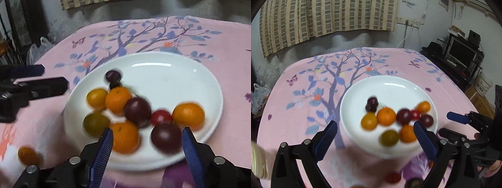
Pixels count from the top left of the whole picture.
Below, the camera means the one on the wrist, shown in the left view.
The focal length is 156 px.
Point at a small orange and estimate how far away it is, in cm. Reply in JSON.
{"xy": [28, 155], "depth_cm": 17.5}
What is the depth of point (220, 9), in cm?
81.2
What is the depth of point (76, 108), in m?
0.25
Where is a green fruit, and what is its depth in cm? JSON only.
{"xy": [96, 123], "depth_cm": 19.8}
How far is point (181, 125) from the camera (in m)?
0.18
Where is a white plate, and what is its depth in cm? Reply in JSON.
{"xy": [172, 76], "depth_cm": 29.8}
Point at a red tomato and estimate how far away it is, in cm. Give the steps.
Pixel: (160, 117)
Edges: (150, 118), (170, 115)
Span in pixels = sqrt((170 - 150)^2 + (118 - 115)^2) = 20 px
Real span: about 2.7 cm
Distance = focal length * real span / span in pixels = 156 * 2.7 / 20 = 21.1 cm
